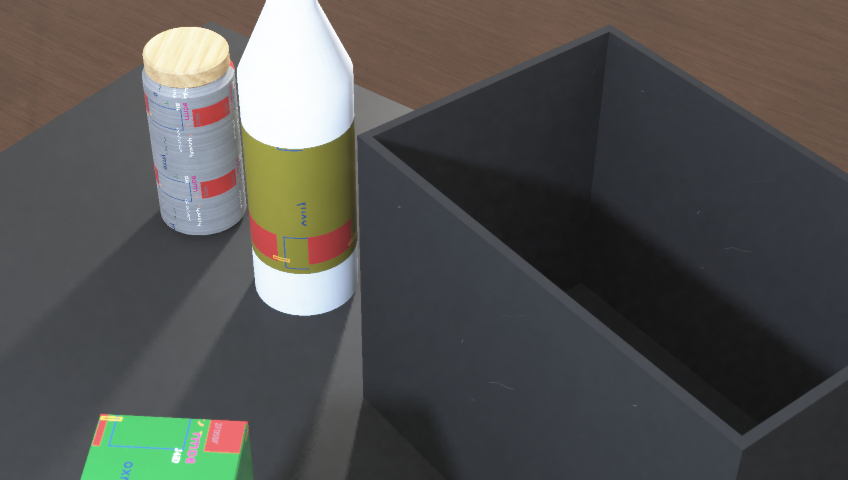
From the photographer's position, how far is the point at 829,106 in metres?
2.569

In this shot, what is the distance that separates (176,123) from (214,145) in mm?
34

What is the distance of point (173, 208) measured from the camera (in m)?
1.085

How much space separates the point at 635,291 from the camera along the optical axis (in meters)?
1.014

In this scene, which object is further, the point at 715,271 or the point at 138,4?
the point at 138,4

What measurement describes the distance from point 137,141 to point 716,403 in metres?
0.523

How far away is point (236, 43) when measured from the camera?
1.308 meters

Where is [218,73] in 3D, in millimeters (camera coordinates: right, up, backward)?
(-145, 117, -1018)

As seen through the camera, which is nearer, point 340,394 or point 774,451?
point 774,451

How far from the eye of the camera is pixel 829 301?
85.8 centimetres

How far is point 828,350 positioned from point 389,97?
1.755 metres

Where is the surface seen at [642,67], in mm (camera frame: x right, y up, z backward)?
(138, 109, -911)

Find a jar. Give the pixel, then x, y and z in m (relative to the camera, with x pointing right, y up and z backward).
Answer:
[194, 130], at (-0.164, 0.078, -1.032)

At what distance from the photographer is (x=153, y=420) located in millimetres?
670

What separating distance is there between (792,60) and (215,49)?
1862 mm

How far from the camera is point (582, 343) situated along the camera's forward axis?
73.0 cm

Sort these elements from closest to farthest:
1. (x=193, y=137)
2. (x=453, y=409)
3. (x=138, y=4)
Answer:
1. (x=453, y=409)
2. (x=193, y=137)
3. (x=138, y=4)

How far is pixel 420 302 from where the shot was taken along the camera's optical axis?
855 mm
